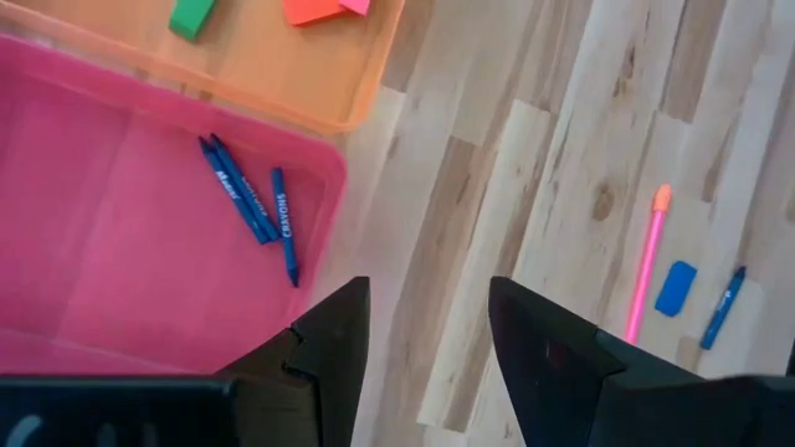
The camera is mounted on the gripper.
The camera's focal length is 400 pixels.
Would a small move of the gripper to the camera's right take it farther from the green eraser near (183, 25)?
yes

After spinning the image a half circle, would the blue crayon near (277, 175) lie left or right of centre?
right

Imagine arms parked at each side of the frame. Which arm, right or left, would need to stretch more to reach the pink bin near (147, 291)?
right

